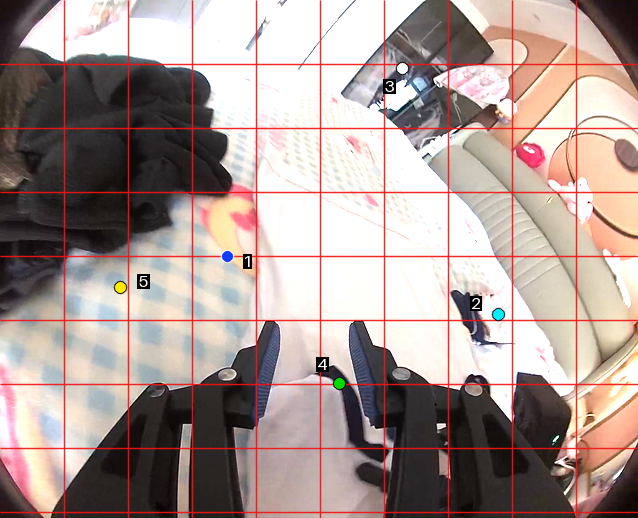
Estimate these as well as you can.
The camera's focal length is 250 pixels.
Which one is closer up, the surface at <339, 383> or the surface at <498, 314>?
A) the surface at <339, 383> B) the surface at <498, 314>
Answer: A
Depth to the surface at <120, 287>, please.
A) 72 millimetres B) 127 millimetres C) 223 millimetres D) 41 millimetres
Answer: B
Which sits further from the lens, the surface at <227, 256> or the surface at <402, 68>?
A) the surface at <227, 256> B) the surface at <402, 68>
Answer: B
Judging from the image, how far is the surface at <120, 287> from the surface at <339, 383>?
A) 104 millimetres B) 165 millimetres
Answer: B
